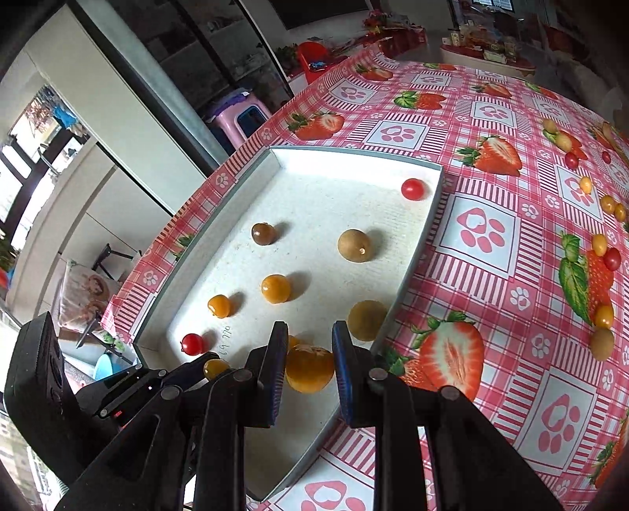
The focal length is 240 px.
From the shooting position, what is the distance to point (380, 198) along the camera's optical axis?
8.49 inches

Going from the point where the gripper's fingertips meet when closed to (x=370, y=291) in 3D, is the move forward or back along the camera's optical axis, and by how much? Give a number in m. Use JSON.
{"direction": "forward", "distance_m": 0.047}

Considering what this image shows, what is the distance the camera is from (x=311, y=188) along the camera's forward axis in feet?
0.838

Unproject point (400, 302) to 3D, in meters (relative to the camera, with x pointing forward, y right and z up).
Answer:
(0.154, 0.062, -0.023)

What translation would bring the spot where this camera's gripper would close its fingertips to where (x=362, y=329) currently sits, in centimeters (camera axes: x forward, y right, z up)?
(1.7, 3.3, -0.2)

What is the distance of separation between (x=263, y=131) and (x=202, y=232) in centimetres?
16.6

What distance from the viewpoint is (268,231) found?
0.734 ft

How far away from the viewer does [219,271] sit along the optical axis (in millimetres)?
246

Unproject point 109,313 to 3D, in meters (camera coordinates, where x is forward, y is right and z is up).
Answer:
(0.216, -0.240, -0.055)

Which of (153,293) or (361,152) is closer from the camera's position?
(361,152)

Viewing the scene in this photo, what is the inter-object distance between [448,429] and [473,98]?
0.452 metres

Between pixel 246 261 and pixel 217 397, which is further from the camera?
pixel 246 261

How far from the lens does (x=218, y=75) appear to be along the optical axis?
1.165 m

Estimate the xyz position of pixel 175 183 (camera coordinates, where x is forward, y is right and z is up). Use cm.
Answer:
(106.9, -68.9, 44.2)

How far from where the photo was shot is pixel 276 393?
0.079 metres

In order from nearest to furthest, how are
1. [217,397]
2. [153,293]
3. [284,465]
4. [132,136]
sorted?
[217,397] → [284,465] → [153,293] → [132,136]

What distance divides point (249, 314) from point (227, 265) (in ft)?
0.225

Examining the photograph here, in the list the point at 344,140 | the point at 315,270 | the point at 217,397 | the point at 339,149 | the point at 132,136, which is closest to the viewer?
the point at 217,397

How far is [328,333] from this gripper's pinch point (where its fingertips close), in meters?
0.047

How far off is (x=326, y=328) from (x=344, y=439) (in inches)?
3.31

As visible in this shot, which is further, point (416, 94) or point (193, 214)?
point (416, 94)

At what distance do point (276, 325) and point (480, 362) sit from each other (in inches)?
5.36

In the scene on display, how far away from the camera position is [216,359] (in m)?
0.169

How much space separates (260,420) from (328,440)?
103 millimetres

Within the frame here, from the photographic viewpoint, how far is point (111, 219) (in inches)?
36.45

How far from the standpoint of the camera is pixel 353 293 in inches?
7.11

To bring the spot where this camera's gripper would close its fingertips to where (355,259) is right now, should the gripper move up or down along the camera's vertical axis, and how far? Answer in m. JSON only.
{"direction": "up", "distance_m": 0.044}
